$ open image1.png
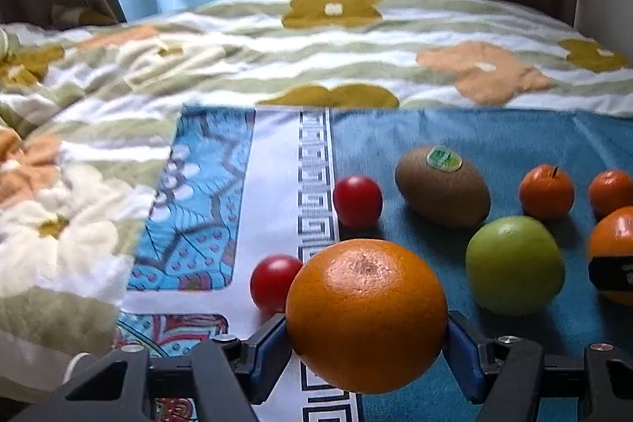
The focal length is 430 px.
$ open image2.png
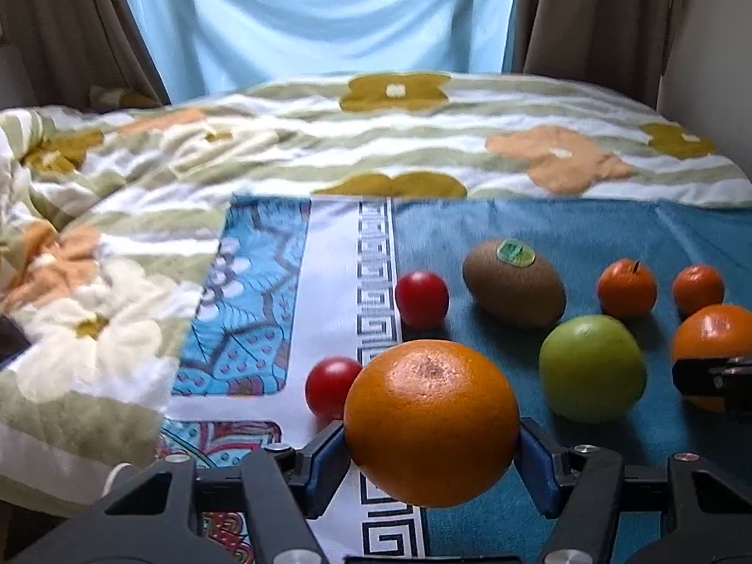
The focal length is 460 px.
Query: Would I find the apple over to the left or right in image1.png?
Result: right
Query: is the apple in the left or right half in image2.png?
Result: right
